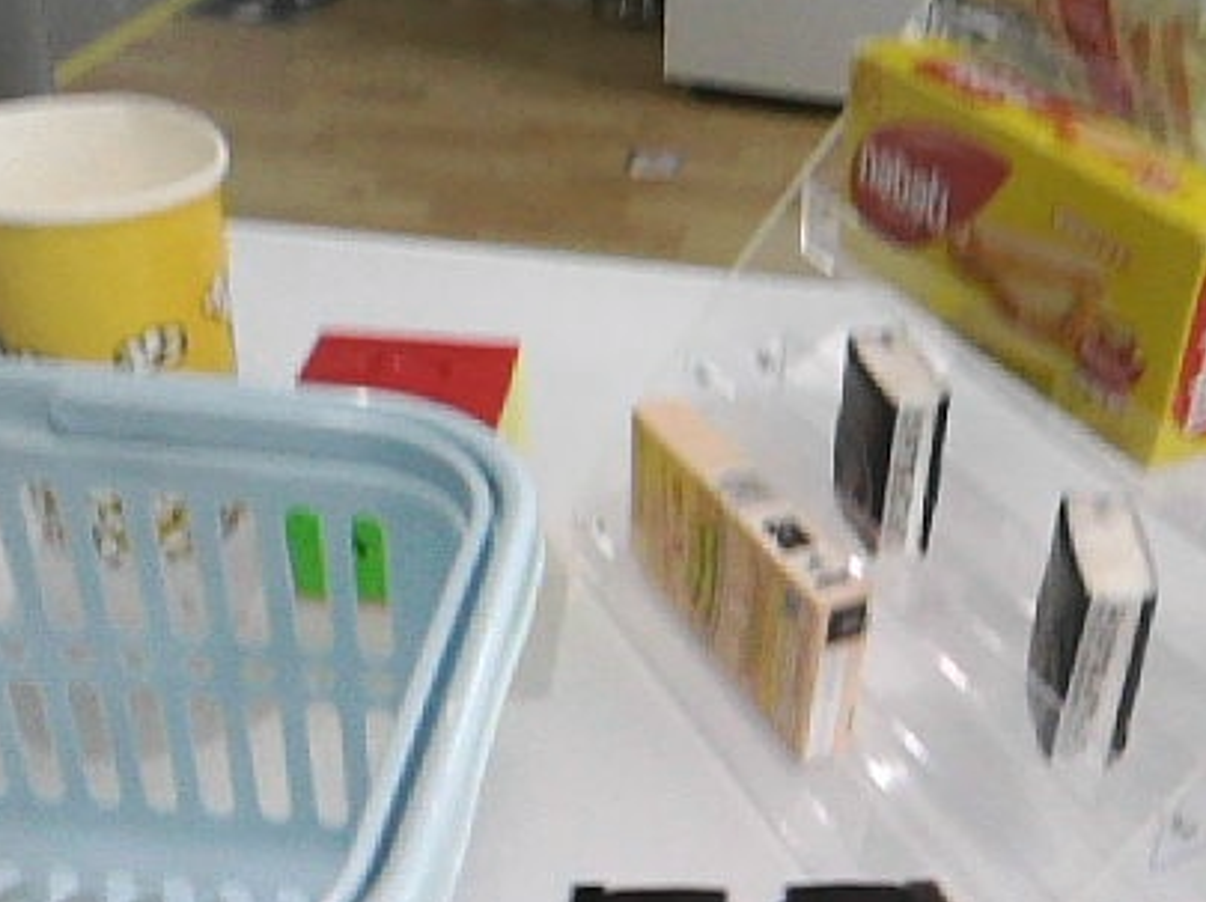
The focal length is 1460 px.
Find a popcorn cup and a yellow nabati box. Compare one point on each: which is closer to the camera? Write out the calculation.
Popcorn cup: at (72, 203), depth ≈ 57.2 cm
Yellow nabati box: at (1100, 260), depth ≈ 47.3 cm
Depths: 47.3 < 57.2
Answer: yellow nabati box
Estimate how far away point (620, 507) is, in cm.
66.8
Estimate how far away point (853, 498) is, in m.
0.559
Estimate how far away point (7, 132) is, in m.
0.582
